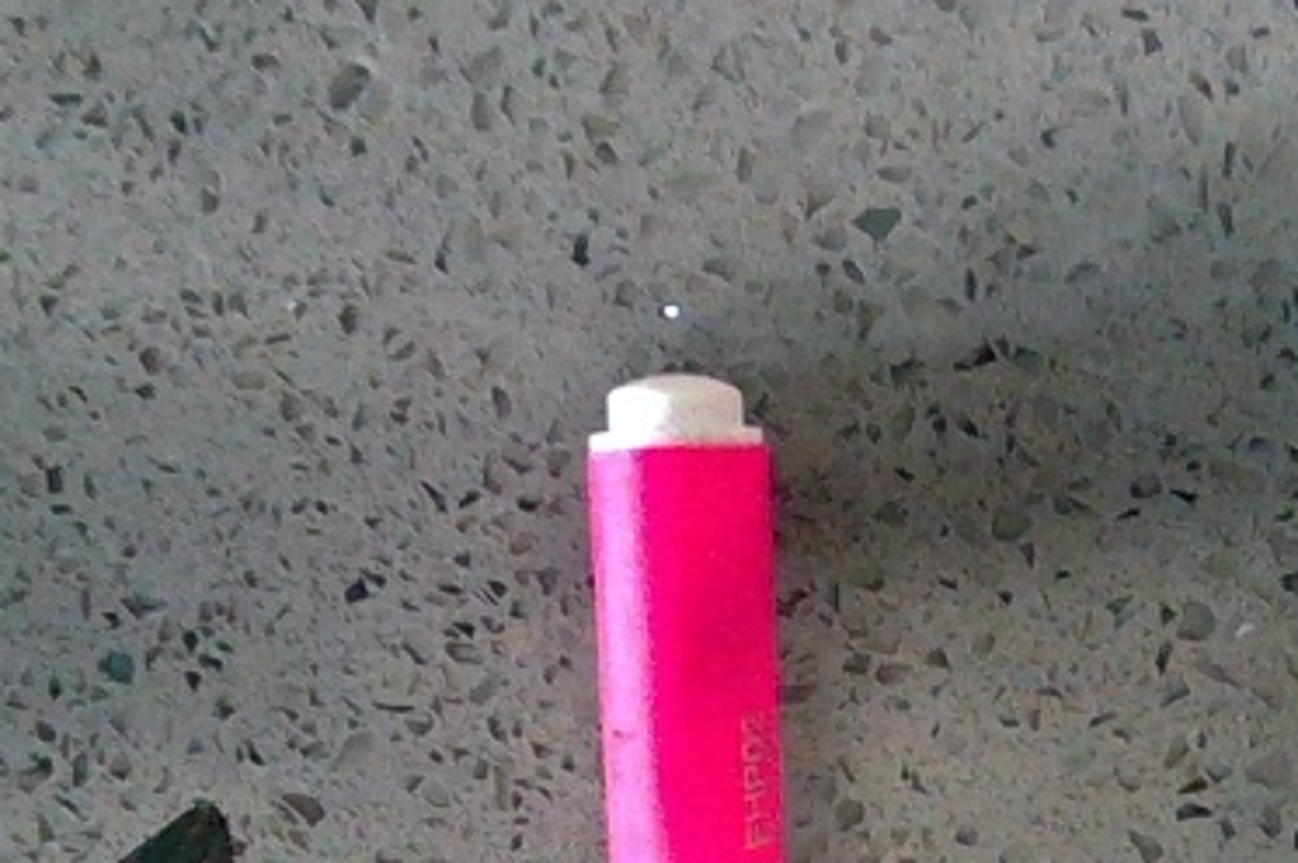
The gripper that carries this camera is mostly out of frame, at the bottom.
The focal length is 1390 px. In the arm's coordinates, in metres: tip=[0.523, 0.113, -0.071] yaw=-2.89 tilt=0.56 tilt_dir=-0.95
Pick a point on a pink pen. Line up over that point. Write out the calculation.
Pink pen: pixel (680, 461)
Spot straight below the gripper: (819, 793)
Gap right in the picture ≈ -0.010 m
Gap up in the picture ≈ 0.029 m
Picture right, in the arm's axes = (cos(yaw), sin(yaw)) = (cos(-2.89), sin(-2.89)) = (-0.969, -0.249)
Picture up, in the arm's axes = (-sin(yaw), cos(yaw)) = (0.249, -0.969)
Move = gap right × picture right + gap up × picture up = -0.010 × (-0.969, -0.249) + 0.029 × (0.249, -0.969) = (0.017, -0.026) m
Target = tip + move = (0.523, 0.113) + (0.017, -0.026) = (0.540, 0.087) m
Distance to move = √(0.017² + (-0.026)²) = 0.031 m
Lined up already (within 0.02 m)? 0.031 ≥ 0.02, so no
